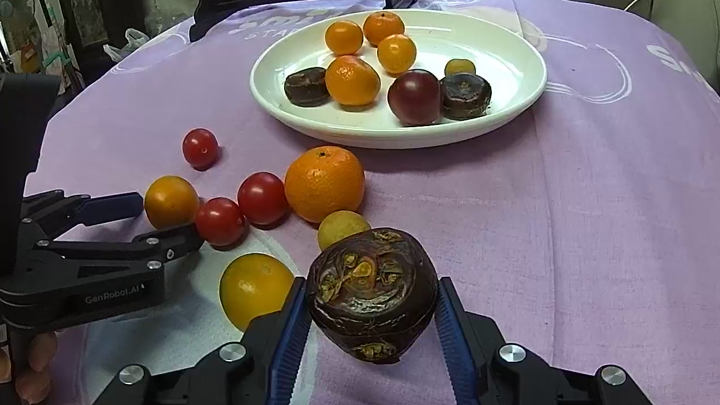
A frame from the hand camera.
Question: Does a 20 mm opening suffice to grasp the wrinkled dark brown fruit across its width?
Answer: Nope.

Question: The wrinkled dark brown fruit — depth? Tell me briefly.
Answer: Depth: 101 mm.

